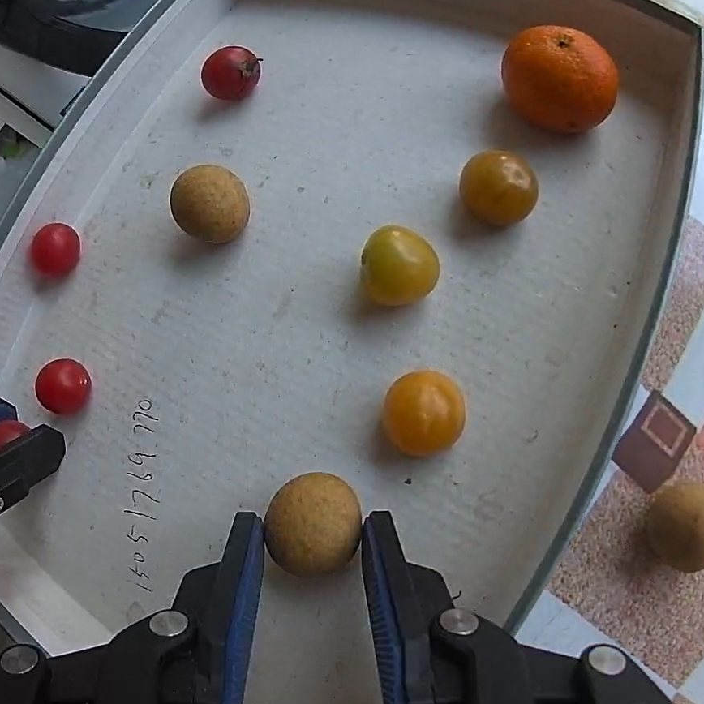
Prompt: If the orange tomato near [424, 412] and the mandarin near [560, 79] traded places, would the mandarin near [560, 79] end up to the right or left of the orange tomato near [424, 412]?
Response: Left.

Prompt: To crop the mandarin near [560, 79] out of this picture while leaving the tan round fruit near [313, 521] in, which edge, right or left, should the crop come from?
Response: Right.

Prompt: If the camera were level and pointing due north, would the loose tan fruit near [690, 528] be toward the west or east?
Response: East.

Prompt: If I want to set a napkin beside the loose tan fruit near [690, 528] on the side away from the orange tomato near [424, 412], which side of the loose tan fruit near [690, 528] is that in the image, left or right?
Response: Right.

